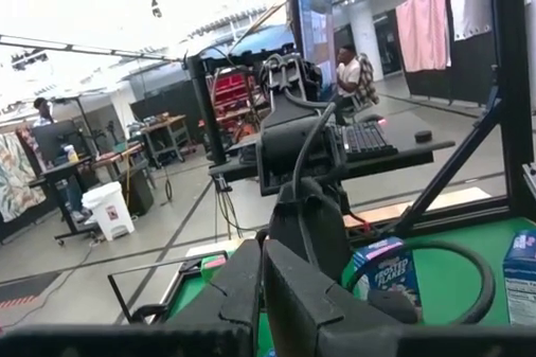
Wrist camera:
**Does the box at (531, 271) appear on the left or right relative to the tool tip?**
right

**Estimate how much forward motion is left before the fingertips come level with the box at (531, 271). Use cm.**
approx. 22.4 centimetres

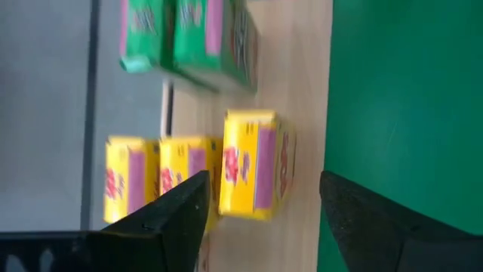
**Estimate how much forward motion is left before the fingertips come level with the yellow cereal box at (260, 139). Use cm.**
approx. 5.8 centimetres

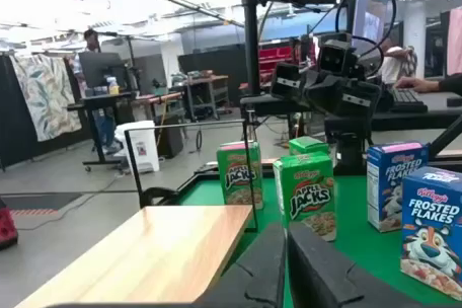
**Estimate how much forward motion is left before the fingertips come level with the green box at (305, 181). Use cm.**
approx. 31.2 centimetres

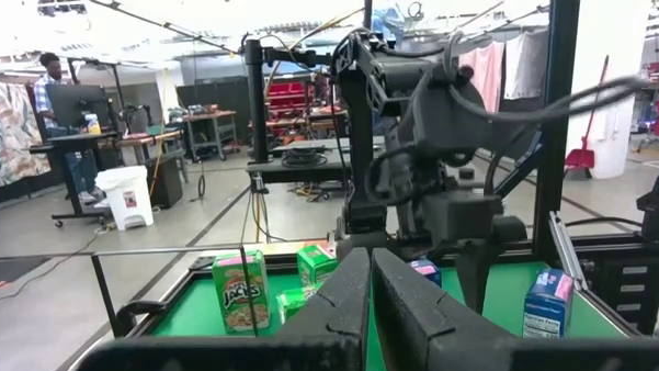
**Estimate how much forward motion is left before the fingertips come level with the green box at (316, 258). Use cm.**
approx. 36.8 centimetres

